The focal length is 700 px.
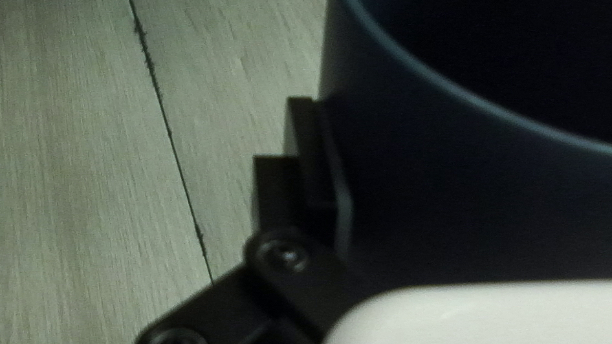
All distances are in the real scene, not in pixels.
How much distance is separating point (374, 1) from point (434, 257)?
64 millimetres

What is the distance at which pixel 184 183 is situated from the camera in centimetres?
39.5

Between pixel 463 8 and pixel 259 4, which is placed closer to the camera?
pixel 463 8

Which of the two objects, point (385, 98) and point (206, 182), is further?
point (206, 182)

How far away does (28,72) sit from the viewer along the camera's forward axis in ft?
1.50

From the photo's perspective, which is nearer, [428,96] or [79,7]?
[428,96]

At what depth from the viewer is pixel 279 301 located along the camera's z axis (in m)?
0.10

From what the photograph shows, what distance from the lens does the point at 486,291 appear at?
0.08m

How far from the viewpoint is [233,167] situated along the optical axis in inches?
15.50

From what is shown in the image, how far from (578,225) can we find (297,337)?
0.05 metres

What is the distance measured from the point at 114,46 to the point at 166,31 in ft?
0.12

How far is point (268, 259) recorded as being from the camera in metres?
0.11

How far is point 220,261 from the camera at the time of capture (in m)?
0.37

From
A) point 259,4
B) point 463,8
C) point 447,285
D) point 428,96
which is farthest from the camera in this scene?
point 259,4

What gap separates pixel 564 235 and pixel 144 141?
33.0 cm

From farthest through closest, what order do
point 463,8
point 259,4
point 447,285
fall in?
1. point 259,4
2. point 463,8
3. point 447,285

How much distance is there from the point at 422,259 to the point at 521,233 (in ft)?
0.07

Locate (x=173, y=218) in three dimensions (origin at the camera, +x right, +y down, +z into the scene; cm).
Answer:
(-7.4, 2.6, 38.5)

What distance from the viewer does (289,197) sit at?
0.414ft

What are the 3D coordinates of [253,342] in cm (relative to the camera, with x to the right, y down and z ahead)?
(-0.8, 2.4, 10.1)

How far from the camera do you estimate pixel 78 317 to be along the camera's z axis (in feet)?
1.20

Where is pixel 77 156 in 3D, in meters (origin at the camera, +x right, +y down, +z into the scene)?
(-0.140, -0.009, 0.415)
